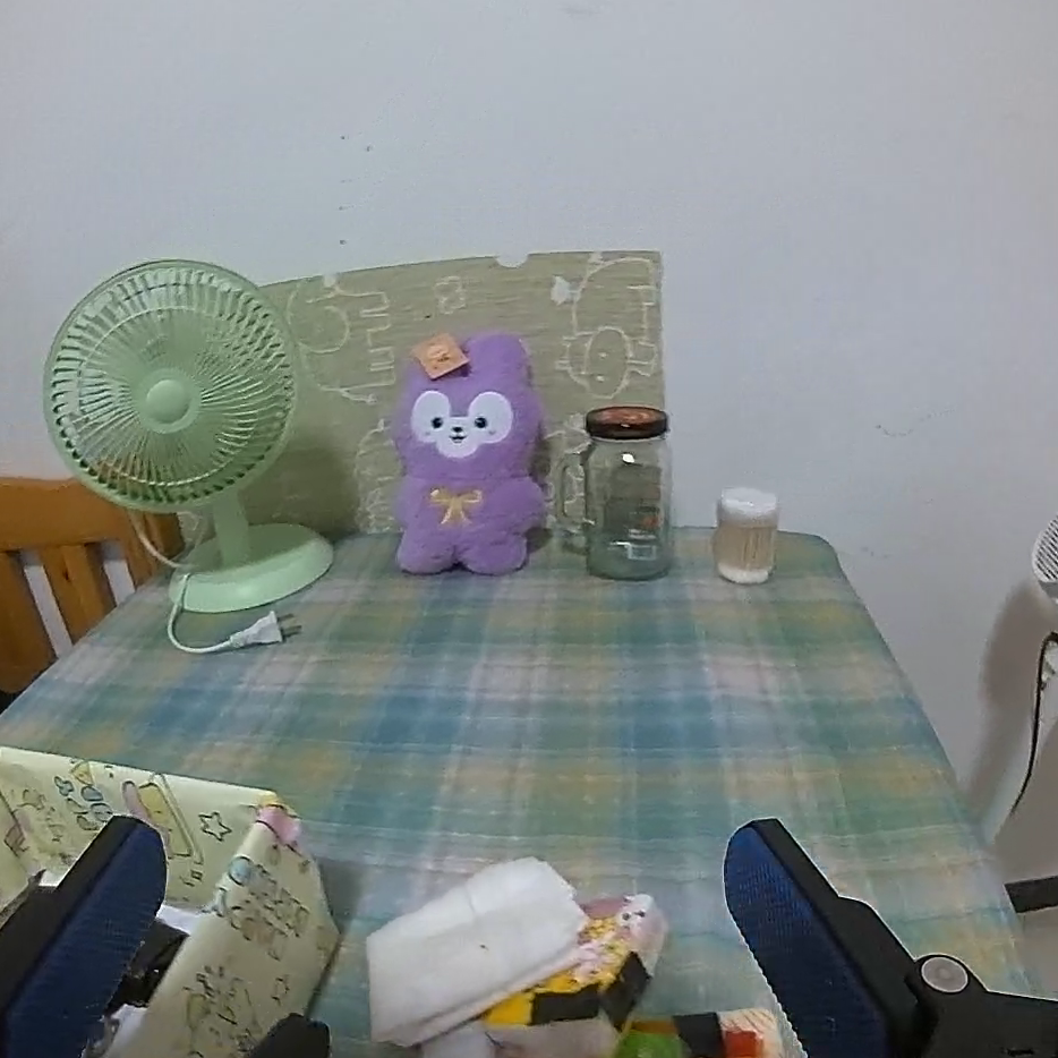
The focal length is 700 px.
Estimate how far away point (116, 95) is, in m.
0.535
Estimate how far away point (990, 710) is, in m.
0.685
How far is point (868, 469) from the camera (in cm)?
59.8
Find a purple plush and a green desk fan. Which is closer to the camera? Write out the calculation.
Purple plush: at (470, 501), depth ~ 59.8 cm
Green desk fan: at (168, 368), depth ~ 48.4 cm
Comparison: 48.4 < 59.8
Closer to the camera: green desk fan
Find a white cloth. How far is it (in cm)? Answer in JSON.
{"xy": [502, 930], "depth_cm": 25.2}
